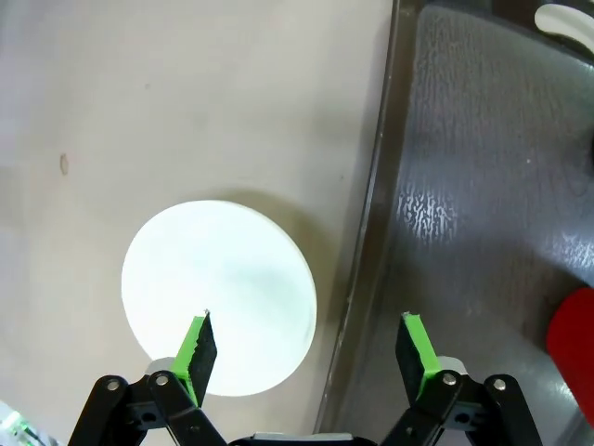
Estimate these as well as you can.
| the surface at (284, 390) camera depth | 23.0 cm |
| the surface at (188, 56) camera depth | 19.5 cm |
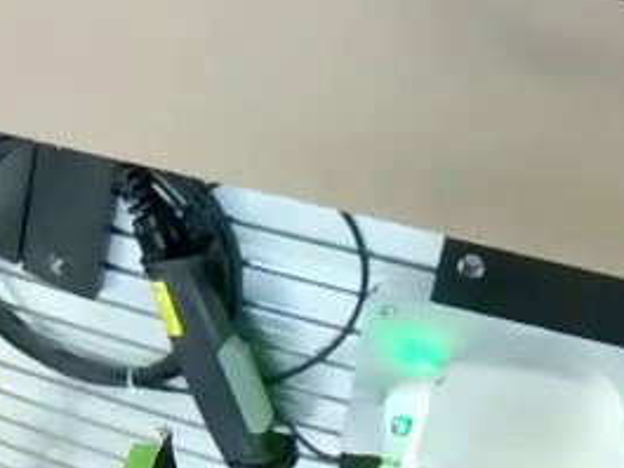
| the surface at (295, 339) camera depth | 58.8 cm |
| the surface at (24, 121) camera depth | 39.6 cm |
